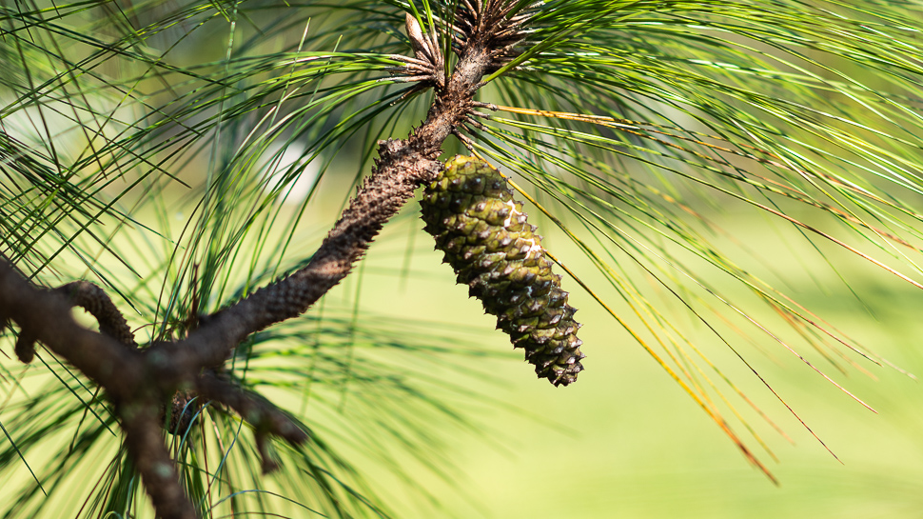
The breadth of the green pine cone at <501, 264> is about 3.2 cm.
